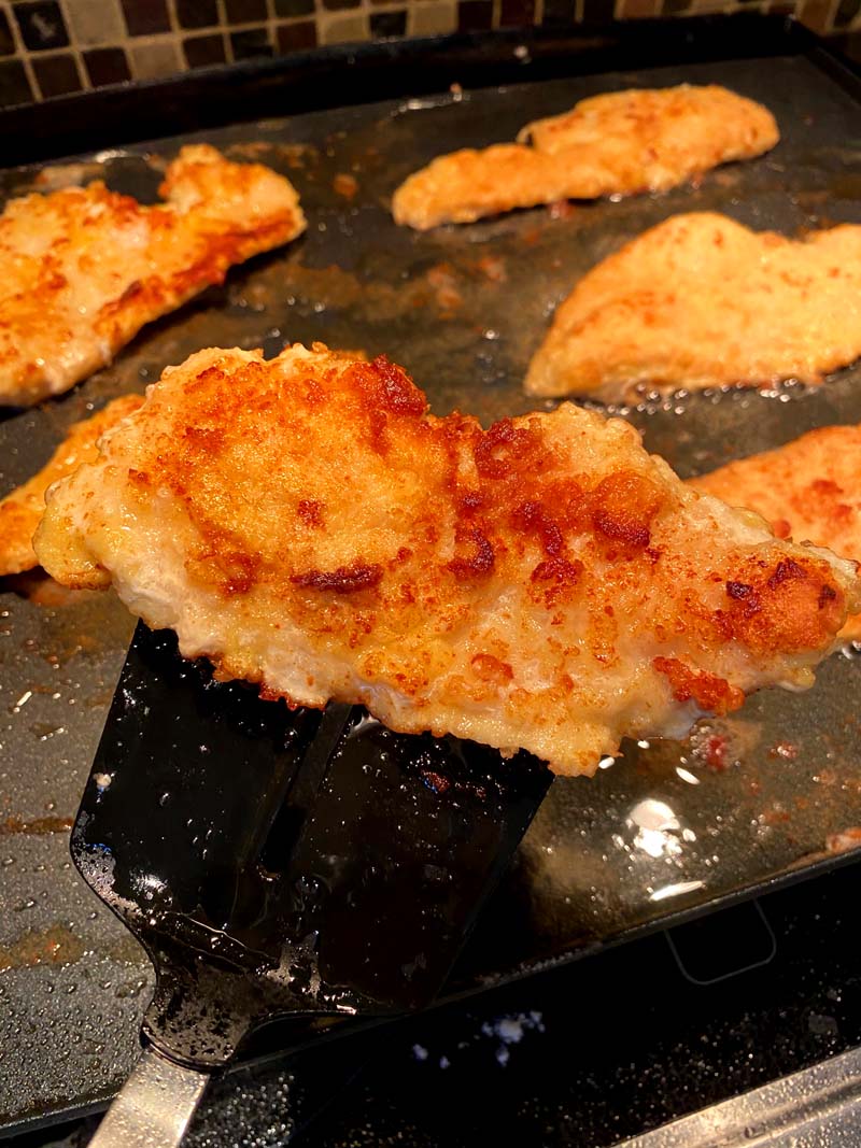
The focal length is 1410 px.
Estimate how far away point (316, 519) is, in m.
0.279
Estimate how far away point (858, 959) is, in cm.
36.9
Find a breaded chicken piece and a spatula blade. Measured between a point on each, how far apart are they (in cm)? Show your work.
Breaded chicken piece: at (591, 153), depth: about 50.2 cm
Spatula blade: at (286, 851), depth: about 28.8 cm
Offset across the image: about 22.4 cm
Depth offset = 50.2 - 28.8 = 21.4 cm
Total distance = sqrt(offset across the image^2 + depth offset^2) = sqrt(22.4^2 + 21.4^2) = 31.0 cm
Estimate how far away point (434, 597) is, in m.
0.277
